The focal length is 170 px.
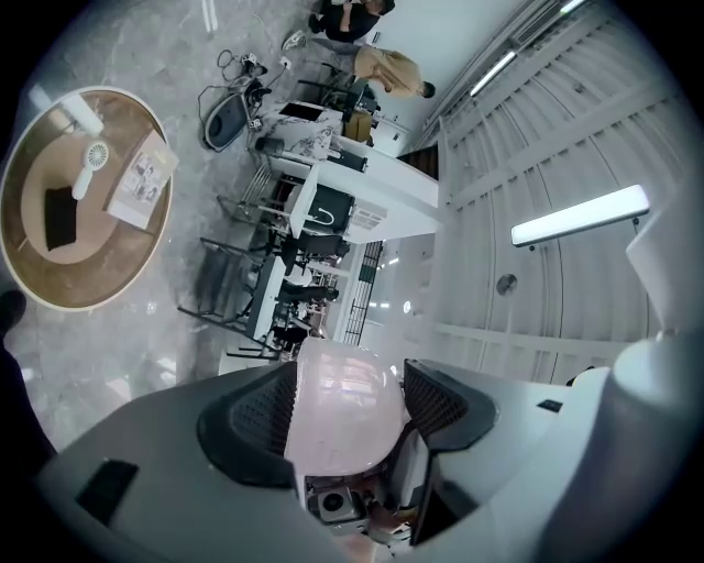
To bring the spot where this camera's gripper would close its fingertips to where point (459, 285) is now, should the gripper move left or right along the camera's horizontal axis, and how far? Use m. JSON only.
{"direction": "right", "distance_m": 1.450}

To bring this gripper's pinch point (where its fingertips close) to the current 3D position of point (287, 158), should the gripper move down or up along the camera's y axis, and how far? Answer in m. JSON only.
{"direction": "up", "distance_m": 1.348}

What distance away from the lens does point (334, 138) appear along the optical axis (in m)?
1.770

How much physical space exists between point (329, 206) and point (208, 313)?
1.885 meters

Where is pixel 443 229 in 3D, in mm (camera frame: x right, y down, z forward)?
(1376, -789, 2265)

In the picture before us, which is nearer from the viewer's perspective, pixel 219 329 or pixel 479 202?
pixel 219 329

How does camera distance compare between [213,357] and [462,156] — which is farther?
[462,156]

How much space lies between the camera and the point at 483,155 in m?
1.898

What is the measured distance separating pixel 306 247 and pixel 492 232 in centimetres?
245.2

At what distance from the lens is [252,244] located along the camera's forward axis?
1751mm

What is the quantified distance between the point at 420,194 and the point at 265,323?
336.9cm

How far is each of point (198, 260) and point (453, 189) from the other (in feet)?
11.826

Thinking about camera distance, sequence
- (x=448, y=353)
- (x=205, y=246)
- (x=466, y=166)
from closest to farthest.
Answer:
(x=205, y=246) < (x=448, y=353) < (x=466, y=166)

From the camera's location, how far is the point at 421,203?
2151mm

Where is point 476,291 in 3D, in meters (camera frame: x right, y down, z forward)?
(1.510, 0.129, 1.747)

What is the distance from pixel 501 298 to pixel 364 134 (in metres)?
3.309

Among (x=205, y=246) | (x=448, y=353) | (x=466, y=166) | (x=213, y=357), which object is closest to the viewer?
(x=205, y=246)

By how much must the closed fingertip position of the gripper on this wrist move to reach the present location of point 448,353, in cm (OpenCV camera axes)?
(124.1, 89.2, 178.9)

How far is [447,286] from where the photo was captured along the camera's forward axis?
2147 mm

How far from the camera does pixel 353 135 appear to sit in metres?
2.397

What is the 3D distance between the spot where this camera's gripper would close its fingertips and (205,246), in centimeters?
185.6

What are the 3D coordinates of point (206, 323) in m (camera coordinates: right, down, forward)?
(-1.614, 0.470, 1.457)

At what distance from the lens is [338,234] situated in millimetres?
2290

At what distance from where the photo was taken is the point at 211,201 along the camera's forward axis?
115.4cm

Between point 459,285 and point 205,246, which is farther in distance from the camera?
point 459,285

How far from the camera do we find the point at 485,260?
67.67 inches

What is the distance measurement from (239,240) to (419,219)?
8.036 feet
